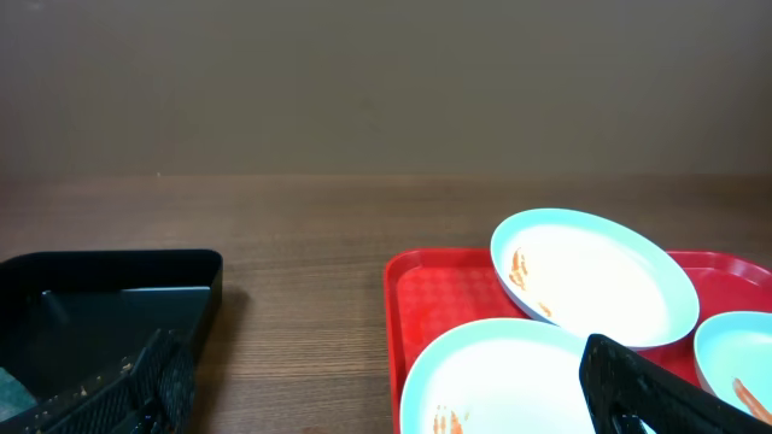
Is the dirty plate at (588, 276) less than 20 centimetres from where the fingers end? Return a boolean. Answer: false
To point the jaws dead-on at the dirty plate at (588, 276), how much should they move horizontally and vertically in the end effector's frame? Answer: right by 20.8 centimetres, down by 16.0 centimetres
